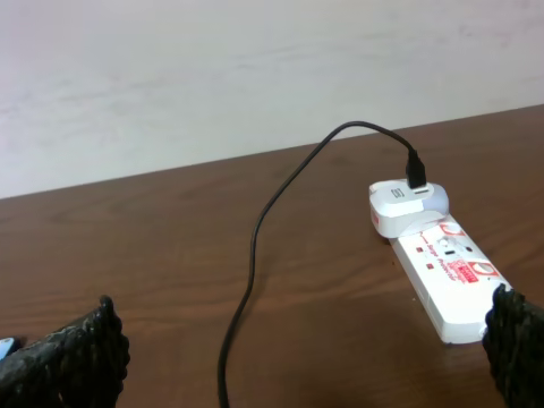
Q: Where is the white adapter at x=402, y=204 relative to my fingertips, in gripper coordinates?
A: right 0.093 m / down 0.067 m / forward 0.228 m
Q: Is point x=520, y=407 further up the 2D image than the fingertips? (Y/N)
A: N
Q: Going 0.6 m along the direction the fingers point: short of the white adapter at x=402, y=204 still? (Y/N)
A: N
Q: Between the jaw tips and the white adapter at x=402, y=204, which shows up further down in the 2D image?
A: the jaw tips
